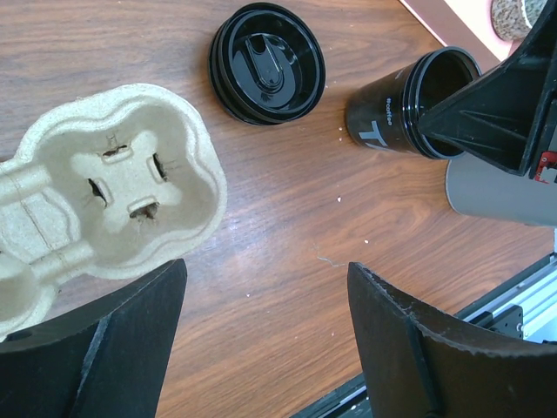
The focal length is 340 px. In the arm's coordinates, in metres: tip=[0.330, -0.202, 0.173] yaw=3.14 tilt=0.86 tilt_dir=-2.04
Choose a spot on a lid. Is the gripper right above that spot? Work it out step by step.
Lid: pixel (265, 57)
Going straight down, the gripper lands at: (209, 236)
Offset right in the picture ≈ 0.059 m
Offset up in the picture ≈ 0.135 m
Picture right, in the arm's axes = (cos(yaw), sin(yaw)) = (cos(3.14), sin(3.14)) = (-1.000, 0.002)
Picture up, in the arm's axes = (-sin(yaw), cos(yaw)) = (-0.002, -1.000)
Move = offset right · picture right + offset up · picture up = 0.059 · (-1.000, 0.002) + 0.135 · (-0.002, -1.000) = (-0.059, -0.135) m
Goal = tip + move = (0.330, -0.202) + (-0.059, -0.135) = (0.271, -0.337) m
Distance to move = √((-0.059)² + (-0.135)²) = 0.147 m
Lined up (within 0.02 m)? 0.147 ≥ 0.02, so no
